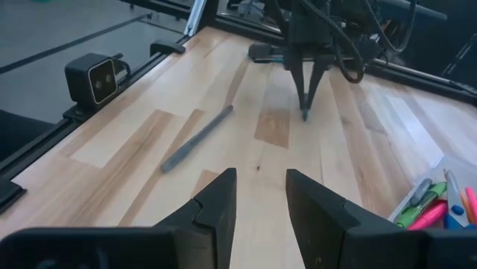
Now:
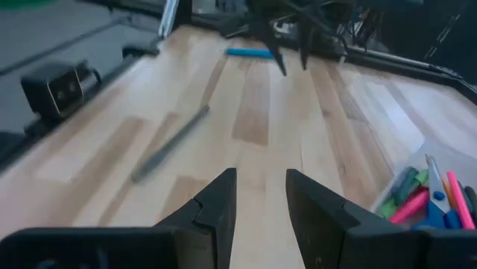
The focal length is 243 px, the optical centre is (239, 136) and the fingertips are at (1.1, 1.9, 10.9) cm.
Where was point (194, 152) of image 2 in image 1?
[219, 148]
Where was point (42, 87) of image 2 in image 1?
[84, 77]
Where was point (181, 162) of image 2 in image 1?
[206, 156]
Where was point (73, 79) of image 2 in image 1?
[109, 71]
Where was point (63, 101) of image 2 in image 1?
[100, 90]
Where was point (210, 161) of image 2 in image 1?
[234, 158]
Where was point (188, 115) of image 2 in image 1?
[213, 113]
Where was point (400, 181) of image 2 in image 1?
[418, 192]
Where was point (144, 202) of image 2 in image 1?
[172, 192]
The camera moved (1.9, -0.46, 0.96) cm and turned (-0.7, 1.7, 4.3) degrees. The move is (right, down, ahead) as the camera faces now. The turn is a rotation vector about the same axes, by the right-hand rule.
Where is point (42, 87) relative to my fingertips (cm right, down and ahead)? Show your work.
In image 1: (84, 77)
Lens distortion: small
With the camera's turn undone = (84, 77) rotated by (0.7, -1.7, -4.3) degrees = (69, 85)
Disparity in x = 69 - 42 = 27 px
Pixels from centre = 69 - 239 = -170 px
Depth = (focal length * move right - pixels from centre * move ahead) / disparity = (243 * 1.9 - (-170) * 0.96) / 27 = (461.7 - (-163.2)) / 27 = 624.9 / 27 = 23.1 cm
Right of the camera ≈ -19.0 cm
Down from the camera ≈ -4.7 cm
Offset = (right, down, depth) - fingertips = (-19.0, -4.7, 23.1) - (1.1, 1.9, 10.9) = (-20.1, -6.6, 12.2) cm
Between the fingers? no
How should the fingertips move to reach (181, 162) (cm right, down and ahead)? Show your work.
In image 1: (206, 156)
Lens distortion: small
With the camera's turn undone = (206, 156) rotated by (0.7, -1.7, -4.3) degrees = (200, 156)
Disparity in x = 200 - 181 = 19 px
Pixels from centre = 200 - 239 = -39 px
Depth = (focal length * move right - pixels from centre * move ahead) / disparity = (243 * 1.9 - (-39) * 0.96) / 19 = (461.7 - (-37.44)) / 19 = 499.14 / 19 = 26.3 cm
Right of the camera = (x - centre x) * depth / focal length = (181 - 239) * 26.3 / 243 = -6.3 cm
Down from the camera = (y - centre y) * depth / focal length = (162 - 136) * 26.3 / 243 = 2.8 cm
Offset = (right, down, depth) - fingertips = (-6.3, 2.8, 26.3) - (1.1, 1.9, 10.9) = (-7.4, 0.9, 15.4) cm
Between the fingers? no
